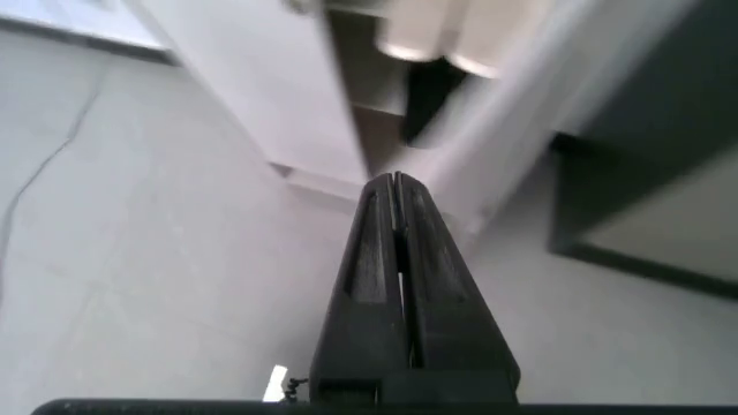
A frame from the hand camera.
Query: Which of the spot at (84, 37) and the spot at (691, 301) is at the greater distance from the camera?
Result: the spot at (84, 37)
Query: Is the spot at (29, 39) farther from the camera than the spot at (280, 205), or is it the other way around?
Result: the spot at (29, 39)
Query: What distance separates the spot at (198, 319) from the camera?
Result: about 107.8 centimetres
